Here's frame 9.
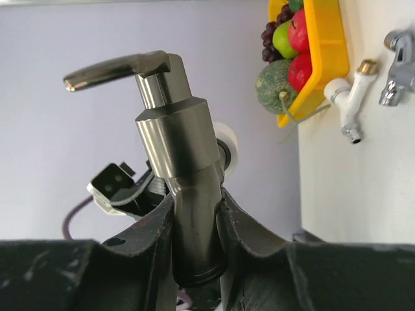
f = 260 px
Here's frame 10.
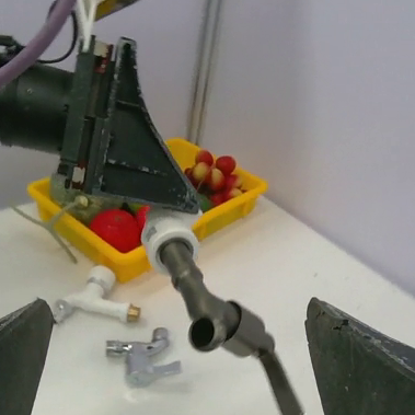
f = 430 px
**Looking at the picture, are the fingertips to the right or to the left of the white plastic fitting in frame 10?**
right

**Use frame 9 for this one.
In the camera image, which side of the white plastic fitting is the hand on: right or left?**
left

